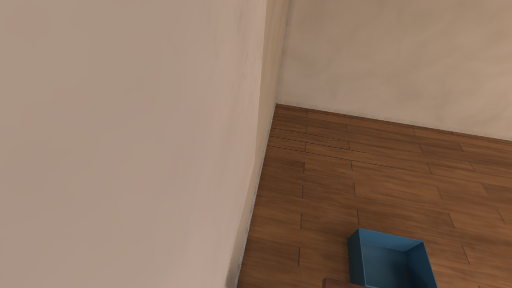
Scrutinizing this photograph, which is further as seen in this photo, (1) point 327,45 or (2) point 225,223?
(1) point 327,45

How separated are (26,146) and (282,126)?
238.1cm

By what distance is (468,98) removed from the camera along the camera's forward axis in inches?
86.14

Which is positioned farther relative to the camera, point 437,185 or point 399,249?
point 437,185

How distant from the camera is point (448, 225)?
174.5 centimetres

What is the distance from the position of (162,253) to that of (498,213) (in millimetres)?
2731

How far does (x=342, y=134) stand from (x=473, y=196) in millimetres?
1216

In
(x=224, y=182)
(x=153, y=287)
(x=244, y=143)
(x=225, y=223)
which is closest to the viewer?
(x=153, y=287)

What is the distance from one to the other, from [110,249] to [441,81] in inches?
110.91

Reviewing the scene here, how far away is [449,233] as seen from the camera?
1.70 meters

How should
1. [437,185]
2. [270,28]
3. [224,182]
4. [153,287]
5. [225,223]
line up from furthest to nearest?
[437,185]
[270,28]
[225,223]
[224,182]
[153,287]

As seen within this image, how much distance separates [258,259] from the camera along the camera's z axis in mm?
1511

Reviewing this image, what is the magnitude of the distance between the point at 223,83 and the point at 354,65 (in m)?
2.27

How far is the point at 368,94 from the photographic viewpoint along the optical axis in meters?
2.36

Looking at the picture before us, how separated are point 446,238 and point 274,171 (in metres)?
1.41

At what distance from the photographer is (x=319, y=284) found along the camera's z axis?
143.0 cm

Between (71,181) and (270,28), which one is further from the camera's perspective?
(270,28)

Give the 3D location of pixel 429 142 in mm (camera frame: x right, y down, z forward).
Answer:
(1866, -16, 2360)

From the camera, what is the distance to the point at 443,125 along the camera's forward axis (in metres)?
2.46

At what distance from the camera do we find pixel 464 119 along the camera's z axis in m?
2.36

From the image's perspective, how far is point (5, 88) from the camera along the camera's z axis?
2.22 inches

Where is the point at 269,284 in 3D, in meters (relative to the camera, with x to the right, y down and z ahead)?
(0.087, 0.907, 1.416)

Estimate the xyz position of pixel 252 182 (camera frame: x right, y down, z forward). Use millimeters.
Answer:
(-22, 240, 1369)
